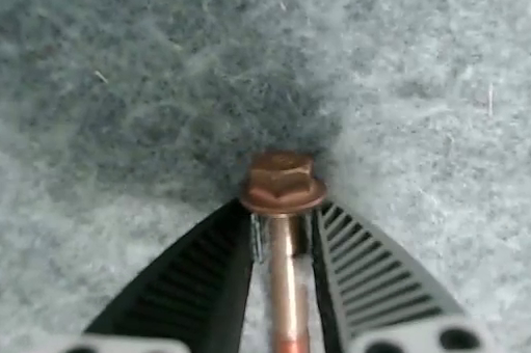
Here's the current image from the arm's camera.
[INFO] the copper-coloured hex-head bolt at (282,185) physical width: 1.8 centimeters
[INFO] estimated depth of the copper-coloured hex-head bolt at (282,185): 10.8 centimeters
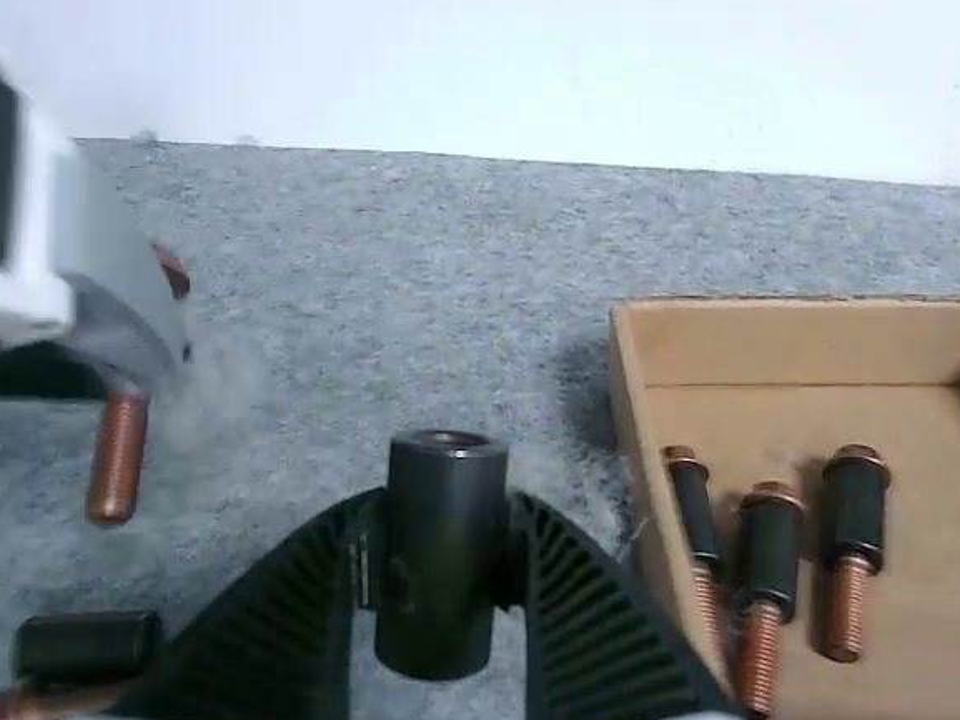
[INFO] estimated depth of the copper bolt at (123,423): 15.6 centimeters
